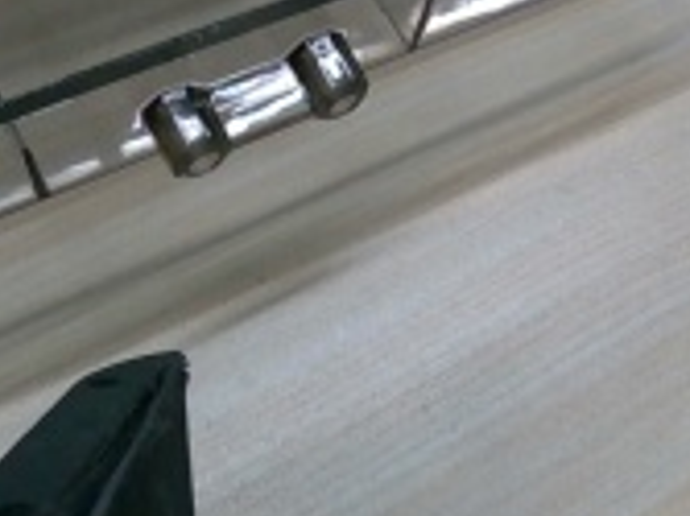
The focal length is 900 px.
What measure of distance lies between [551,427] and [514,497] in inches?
0.61

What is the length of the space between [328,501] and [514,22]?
120 mm

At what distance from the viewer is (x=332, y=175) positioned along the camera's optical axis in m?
0.187

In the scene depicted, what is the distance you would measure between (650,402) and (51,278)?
0.116 meters

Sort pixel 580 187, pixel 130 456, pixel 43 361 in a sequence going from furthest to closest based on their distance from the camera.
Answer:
pixel 580 187 → pixel 43 361 → pixel 130 456

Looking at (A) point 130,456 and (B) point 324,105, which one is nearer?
(A) point 130,456

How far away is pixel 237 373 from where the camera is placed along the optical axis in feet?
0.541

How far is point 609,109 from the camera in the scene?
201mm

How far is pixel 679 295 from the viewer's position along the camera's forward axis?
178mm

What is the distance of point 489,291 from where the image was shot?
0.578 ft

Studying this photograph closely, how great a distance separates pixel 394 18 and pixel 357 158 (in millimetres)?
37

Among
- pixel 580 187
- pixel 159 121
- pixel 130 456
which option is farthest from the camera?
pixel 580 187

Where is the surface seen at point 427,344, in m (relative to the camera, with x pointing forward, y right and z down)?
(0.170, 0.016, 0.017)

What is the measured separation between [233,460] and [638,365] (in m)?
0.079

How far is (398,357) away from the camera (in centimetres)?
16.8

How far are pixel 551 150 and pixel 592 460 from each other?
69 mm

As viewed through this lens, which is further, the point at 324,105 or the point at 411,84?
the point at 411,84

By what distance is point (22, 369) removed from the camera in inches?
6.42

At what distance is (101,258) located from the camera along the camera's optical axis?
17.5cm

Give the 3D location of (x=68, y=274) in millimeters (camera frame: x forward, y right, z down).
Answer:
(173, -52, 4)

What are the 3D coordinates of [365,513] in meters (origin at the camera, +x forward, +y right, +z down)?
(0.153, 0.004, 0.045)

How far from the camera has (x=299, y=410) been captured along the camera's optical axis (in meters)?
0.162

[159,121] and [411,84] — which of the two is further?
[411,84]
